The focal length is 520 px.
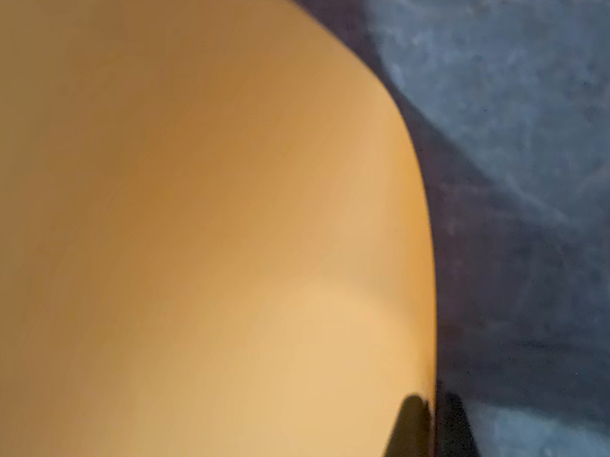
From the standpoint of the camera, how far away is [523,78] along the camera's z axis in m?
0.07

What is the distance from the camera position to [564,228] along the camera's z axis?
79mm

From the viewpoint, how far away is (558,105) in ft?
0.23

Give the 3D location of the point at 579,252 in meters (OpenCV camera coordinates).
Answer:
(0.045, 0.004, 0.079)

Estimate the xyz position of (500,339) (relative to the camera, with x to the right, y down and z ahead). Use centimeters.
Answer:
(3.6, 1.9, 9.4)

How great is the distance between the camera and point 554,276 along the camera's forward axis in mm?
84

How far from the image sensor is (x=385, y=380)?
110 millimetres

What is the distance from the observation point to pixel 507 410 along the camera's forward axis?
0.329 feet

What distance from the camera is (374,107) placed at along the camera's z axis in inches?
3.38

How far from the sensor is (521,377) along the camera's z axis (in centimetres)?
9.6

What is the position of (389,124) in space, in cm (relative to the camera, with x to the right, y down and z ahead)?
(1.4, -1.7, 8.6)

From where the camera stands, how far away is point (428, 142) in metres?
0.08
